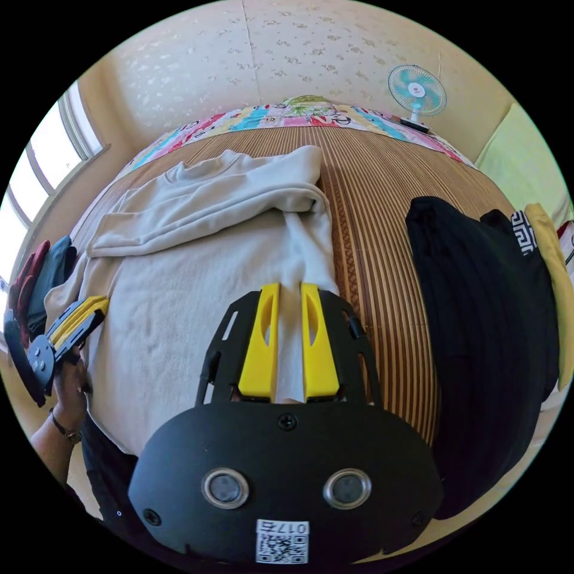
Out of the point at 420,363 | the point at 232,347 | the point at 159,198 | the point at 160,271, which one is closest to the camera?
the point at 232,347

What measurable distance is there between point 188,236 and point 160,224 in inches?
3.71

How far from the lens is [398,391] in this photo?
12.1 cm

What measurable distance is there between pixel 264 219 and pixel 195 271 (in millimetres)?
109

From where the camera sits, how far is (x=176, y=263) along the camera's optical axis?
19.1 centimetres

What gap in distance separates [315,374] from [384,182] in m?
0.357

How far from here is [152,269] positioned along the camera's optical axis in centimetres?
19.0

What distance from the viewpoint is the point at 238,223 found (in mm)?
210

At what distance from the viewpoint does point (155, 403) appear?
0.124 metres

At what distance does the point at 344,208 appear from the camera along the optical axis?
0.717 ft

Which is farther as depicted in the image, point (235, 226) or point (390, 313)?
point (235, 226)

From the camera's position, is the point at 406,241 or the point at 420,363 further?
the point at 406,241

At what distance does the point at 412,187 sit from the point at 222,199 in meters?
0.371

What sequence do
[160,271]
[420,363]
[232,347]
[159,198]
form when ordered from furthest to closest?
[159,198] > [160,271] > [420,363] > [232,347]

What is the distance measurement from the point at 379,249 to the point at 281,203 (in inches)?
5.21

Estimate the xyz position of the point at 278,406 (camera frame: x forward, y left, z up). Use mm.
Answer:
(49, 3, -37)

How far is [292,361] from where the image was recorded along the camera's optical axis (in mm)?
138

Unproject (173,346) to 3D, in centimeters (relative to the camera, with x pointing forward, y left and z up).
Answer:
(15.0, 12.1, -5.6)

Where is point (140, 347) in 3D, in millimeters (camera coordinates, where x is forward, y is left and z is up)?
(147, 173, -63)

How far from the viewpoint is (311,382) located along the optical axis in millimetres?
63

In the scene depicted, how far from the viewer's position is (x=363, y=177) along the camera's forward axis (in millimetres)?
255

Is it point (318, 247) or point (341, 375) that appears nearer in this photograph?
point (341, 375)

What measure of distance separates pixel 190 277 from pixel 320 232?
16.3cm
